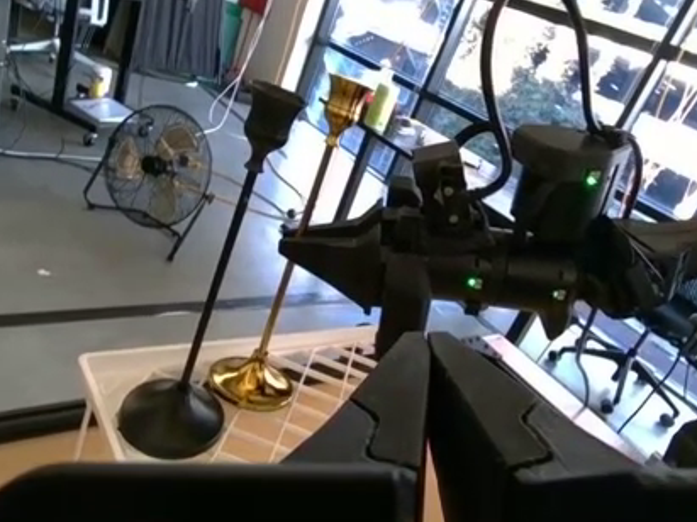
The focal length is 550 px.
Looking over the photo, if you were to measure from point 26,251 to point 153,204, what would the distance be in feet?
1.893

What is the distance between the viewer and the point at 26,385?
1610 millimetres

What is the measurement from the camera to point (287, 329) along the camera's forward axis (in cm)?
234.2

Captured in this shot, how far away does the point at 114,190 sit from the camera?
8.388ft

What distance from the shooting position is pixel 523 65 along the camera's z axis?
381.2 centimetres

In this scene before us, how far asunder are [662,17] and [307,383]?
363.1 centimetres

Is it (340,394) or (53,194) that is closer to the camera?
(340,394)

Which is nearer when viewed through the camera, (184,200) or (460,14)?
(184,200)

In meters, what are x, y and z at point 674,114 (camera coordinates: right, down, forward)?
(1.950, -0.878, 3.180)

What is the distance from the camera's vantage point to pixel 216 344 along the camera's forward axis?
454 mm

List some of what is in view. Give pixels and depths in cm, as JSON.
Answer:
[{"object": "gold candle stick holder", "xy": [251, 385], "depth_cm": 43.1}]

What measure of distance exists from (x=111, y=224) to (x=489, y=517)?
2726 millimetres

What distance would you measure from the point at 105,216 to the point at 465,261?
8.370 feet

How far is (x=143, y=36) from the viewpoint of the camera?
358.4cm

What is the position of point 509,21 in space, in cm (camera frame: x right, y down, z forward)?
(115.4, -171.5, 385.6)

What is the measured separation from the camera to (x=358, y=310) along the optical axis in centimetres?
271.0

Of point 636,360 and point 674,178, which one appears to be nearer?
point 636,360

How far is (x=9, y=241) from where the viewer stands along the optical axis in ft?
7.130
